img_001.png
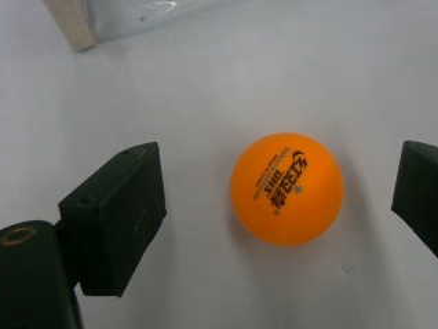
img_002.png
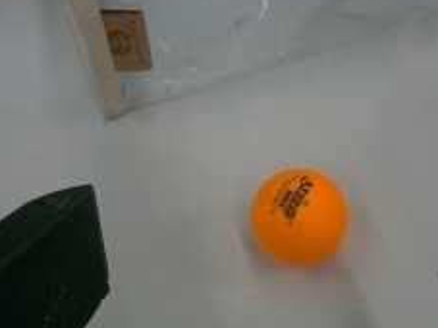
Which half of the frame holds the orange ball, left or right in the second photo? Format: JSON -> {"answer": "right"}
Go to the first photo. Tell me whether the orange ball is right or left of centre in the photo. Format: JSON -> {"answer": "right"}
